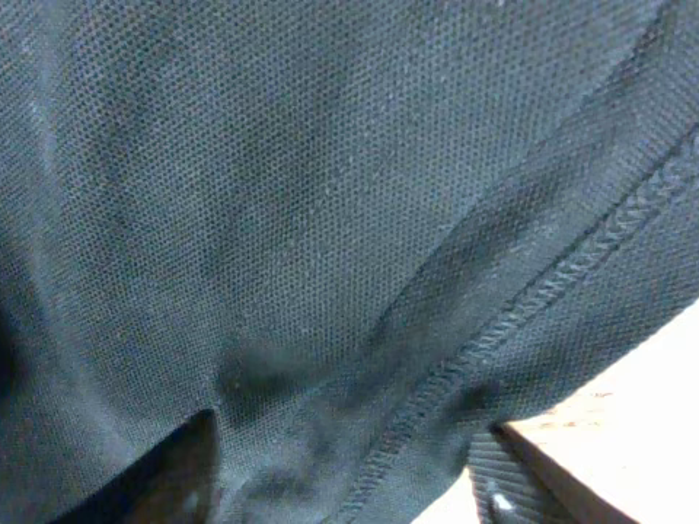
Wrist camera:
1. Robot, is the dark fabric located at x=328, y=219 under 90 mm from your finger tips? Answer yes or no.
Yes
